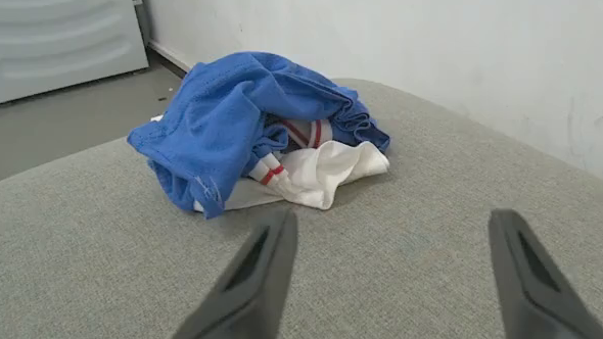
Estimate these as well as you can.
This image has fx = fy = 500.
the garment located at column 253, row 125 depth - 36 centimetres
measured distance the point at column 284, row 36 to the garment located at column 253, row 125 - 72 centimetres
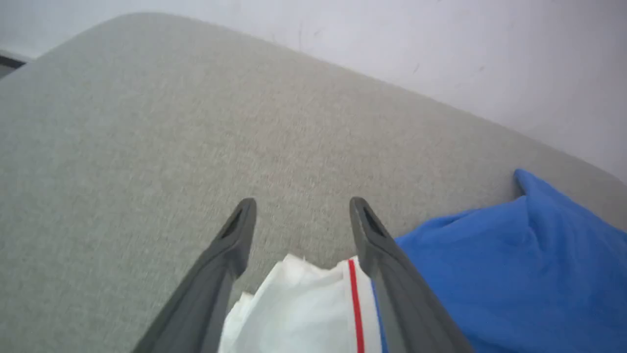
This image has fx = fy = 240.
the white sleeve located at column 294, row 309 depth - 17 centimetres
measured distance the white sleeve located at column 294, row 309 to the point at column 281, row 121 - 18 centimetres
